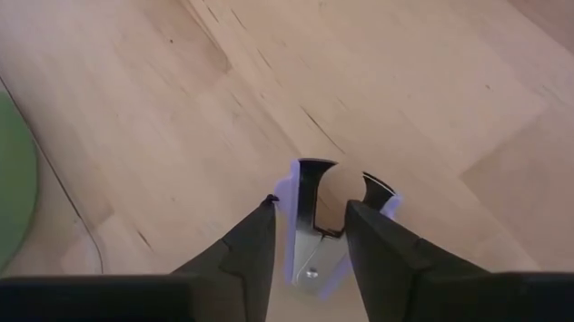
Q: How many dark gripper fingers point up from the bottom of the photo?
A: There are two dark gripper fingers.
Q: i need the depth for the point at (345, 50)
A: 5.3 inches.
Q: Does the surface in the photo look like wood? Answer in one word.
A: Yes
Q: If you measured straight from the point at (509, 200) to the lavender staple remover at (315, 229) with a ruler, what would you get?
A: 3.1 inches.
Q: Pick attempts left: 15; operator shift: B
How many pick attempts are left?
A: There are 15 pick attempts left.
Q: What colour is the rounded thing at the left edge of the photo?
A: The rounded thing at the left edge is green.
